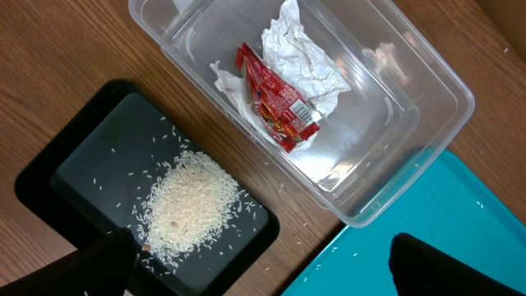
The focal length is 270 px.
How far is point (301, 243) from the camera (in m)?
0.368
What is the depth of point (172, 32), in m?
0.330
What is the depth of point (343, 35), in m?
0.350
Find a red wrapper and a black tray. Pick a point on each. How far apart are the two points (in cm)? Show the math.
Red wrapper: at (288, 114), depth ≈ 31.7 cm
Black tray: at (103, 148), depth ≈ 34.0 cm
Gap across the image ≈ 23.8 cm
Depth gap = 34.0 - 31.7 = 2.3 cm
Distance = √(gap across the image² + depth gap²) = √(23.8² + 2.3²) = 23.9 cm
